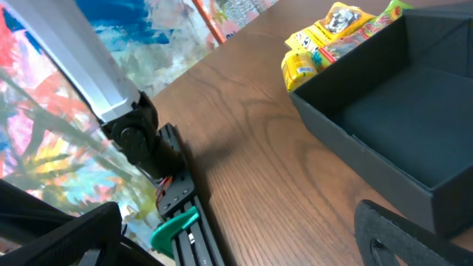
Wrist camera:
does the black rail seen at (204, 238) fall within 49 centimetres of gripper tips yep
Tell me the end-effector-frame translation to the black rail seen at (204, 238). left 3.9 centimetres; down 18.0 centimetres; forward 15.0 centimetres
